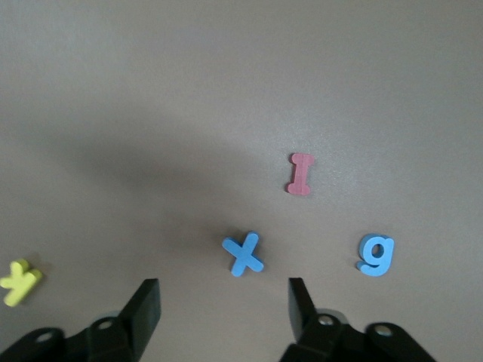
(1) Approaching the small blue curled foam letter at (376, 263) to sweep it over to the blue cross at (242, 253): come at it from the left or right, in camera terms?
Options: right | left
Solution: right
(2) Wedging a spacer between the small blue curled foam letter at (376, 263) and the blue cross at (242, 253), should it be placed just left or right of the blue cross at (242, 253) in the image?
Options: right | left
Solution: right
